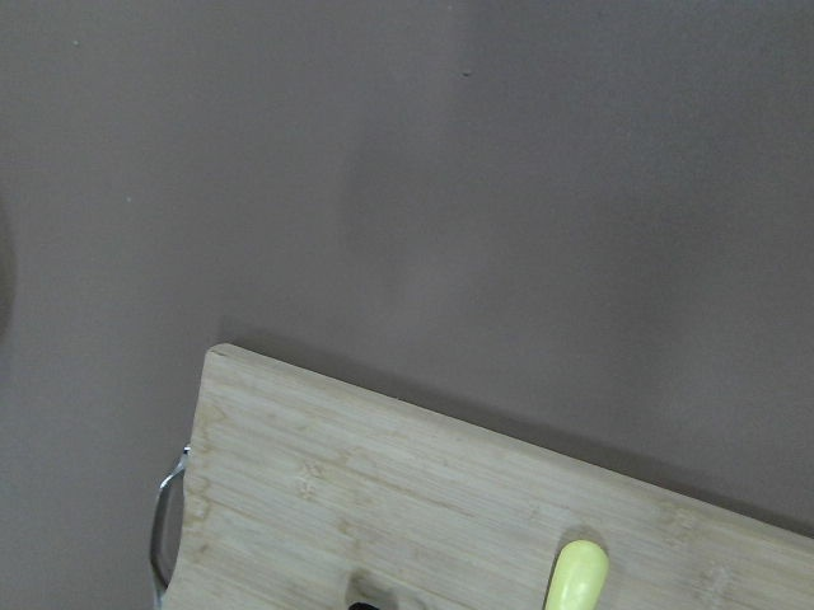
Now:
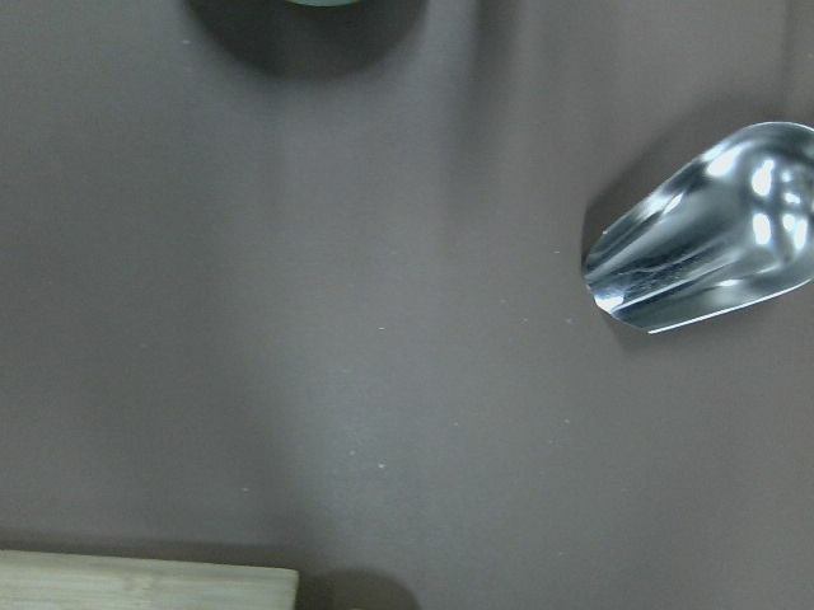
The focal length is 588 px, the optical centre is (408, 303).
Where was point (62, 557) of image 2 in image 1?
[577, 460]
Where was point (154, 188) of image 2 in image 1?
[791, 20]
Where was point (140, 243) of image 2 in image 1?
[756, 92]
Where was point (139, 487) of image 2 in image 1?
[682, 401]
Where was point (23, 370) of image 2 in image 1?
[577, 237]
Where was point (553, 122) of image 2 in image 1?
out of view
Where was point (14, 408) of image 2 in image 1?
[558, 280]
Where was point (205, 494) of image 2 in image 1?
[765, 429]
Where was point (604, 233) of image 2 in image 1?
out of view
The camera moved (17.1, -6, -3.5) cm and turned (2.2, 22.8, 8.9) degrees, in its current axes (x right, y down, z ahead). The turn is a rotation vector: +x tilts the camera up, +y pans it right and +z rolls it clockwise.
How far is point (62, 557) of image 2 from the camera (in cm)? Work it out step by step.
Match in image 1: (577, 460)
Lens distortion: small
Without the rotation = (577, 460) rotated by (-2.2, -22.8, -8.9) degrees = (363, 468)
Shift in x = 363 - 62 = 301 px
Pixels from centre = 363 - 408 = -45 px
Depth = (focal length · move right - pixels from centre · move ahead) / shift = (588 · 17.1 - (-45) · (-3.5)) / 301 = (10054.8 - 157.5) / 301 = 9897.3 / 301 = 32.9 cm
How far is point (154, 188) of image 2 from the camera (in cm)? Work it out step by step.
Match in image 1: (791, 20)
Lens distortion: small
Without the rotation = (791, 20) rotated by (-2.2, -22.8, -8.9) degrees = (475, 53)
Shift in x = 475 - 154 = 321 px
Pixels from centre = 475 - 408 = 67 px
Depth = (focal length · move right - pixels from centre · move ahead) / shift = (588 · 17.1 - 67 · (-3.5)) / 321 = (10054.8 - (-234.5)) / 321 = 10289.3 / 321 = 32.1 cm
